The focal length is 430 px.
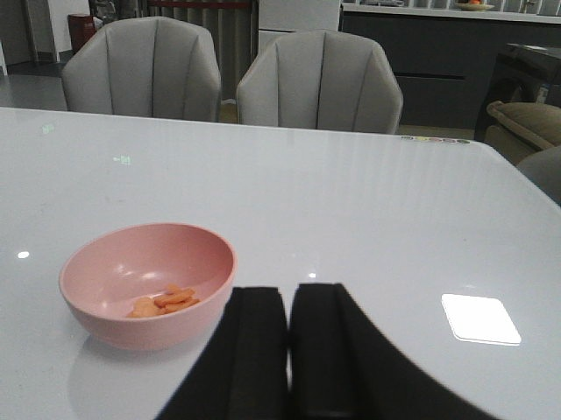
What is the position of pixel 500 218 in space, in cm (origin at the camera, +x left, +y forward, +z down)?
(-29.7, 58.0, 2.5)

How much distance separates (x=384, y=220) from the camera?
55.7cm

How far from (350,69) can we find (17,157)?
0.91 metres

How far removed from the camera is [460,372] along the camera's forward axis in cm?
33.8

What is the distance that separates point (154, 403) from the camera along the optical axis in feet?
0.97

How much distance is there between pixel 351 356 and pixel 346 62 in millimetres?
1284

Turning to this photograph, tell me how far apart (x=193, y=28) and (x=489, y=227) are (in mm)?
1114

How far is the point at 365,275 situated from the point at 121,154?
1.557 ft

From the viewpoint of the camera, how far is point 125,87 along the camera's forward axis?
1.37m

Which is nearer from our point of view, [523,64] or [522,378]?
[522,378]

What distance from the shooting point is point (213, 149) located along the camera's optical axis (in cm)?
76.7

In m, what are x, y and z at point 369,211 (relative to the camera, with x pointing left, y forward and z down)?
(-0.122, 0.578, 0.016)

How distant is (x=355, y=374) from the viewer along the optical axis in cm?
8.1

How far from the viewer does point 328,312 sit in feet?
0.34

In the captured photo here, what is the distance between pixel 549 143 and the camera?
4.202ft

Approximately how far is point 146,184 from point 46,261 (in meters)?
0.20

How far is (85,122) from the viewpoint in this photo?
0.87 m

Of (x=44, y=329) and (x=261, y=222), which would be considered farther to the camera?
(x=261, y=222)

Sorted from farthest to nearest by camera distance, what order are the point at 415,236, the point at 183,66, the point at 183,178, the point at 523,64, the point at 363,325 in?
1. the point at 523,64
2. the point at 183,66
3. the point at 183,178
4. the point at 415,236
5. the point at 363,325

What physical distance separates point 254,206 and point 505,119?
128.8 centimetres

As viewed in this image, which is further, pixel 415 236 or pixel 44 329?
pixel 415 236

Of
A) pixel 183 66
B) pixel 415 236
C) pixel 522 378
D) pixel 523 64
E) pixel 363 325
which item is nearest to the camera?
pixel 363 325

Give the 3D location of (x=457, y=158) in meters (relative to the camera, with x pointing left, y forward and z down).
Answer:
(-0.321, 0.778, -0.073)
